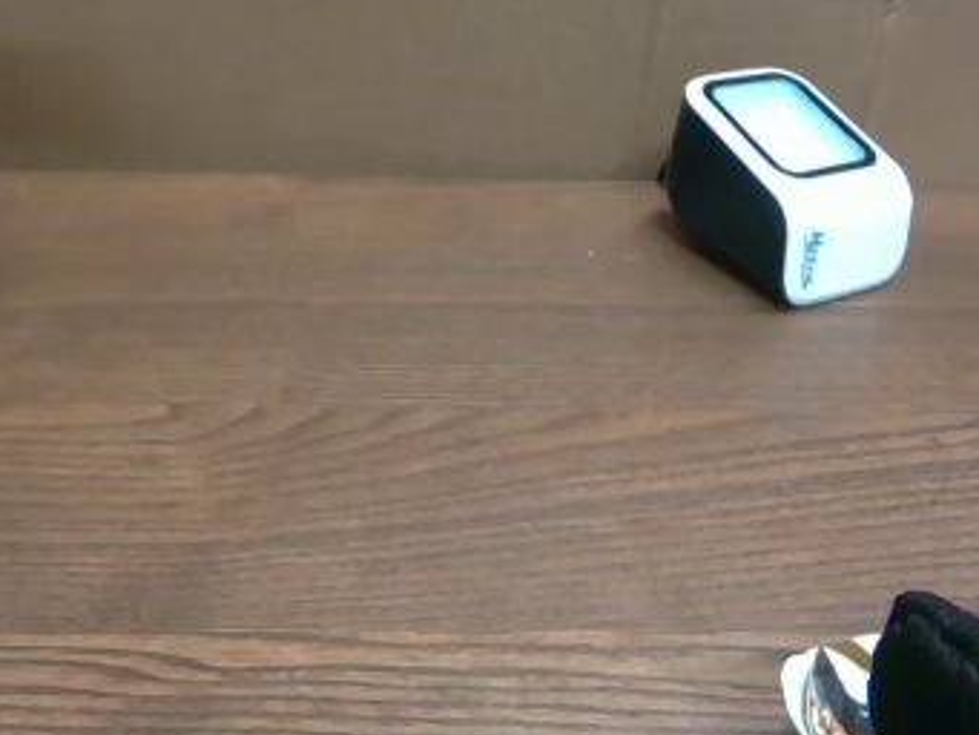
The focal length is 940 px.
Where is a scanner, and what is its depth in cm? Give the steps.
Location: (799, 185)
Opposite edges: (682, 99), (883, 283)
Size in the image = √((883 - 682)² + (283 - 99)²) = 273 px
Actual size ≈ 14.5 cm
Depth = focal length · actual size / size in the image = 940 · 14.5 / 273 = 49.9 cm
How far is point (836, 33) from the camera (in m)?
0.579
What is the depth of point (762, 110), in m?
0.501
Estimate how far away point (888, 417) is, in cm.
40.3
